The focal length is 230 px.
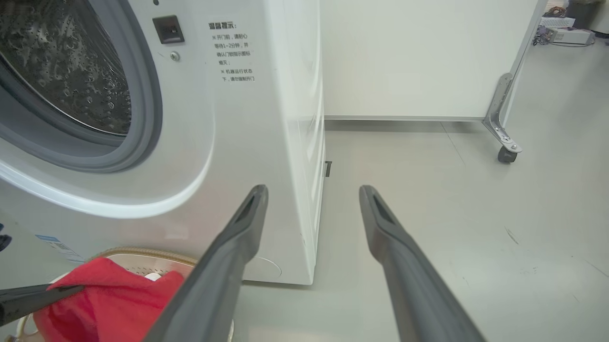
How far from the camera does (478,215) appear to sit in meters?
0.586

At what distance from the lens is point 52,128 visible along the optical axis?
350 millimetres

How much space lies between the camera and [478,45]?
663mm

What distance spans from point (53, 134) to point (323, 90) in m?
0.720

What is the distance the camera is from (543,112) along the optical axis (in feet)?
3.084

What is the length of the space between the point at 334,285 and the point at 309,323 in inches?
3.61

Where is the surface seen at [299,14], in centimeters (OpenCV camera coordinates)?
(-0.6, -21.4, 28.2)

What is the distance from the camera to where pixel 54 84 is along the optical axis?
1.404 feet

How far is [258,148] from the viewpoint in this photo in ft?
0.831

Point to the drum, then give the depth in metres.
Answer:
(71,62), 0.491 metres

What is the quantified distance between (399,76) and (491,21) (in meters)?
0.272

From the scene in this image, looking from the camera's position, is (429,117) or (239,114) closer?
(239,114)

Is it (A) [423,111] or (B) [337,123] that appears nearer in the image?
(A) [423,111]

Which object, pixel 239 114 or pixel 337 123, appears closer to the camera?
pixel 239 114

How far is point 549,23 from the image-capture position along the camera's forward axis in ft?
6.791

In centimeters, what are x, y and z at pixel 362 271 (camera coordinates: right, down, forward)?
(13.0, 18.2, 50.9)

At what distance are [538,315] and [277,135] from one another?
56.6 cm

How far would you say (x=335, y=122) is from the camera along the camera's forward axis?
1.048m
